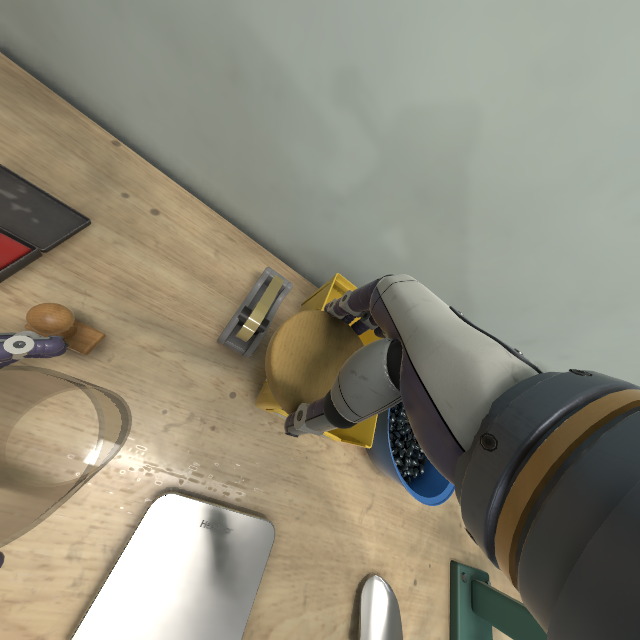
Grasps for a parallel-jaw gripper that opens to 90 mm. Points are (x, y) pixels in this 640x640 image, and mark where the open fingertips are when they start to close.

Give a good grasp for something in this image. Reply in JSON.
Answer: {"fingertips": [[239, 295], [276, 319]]}

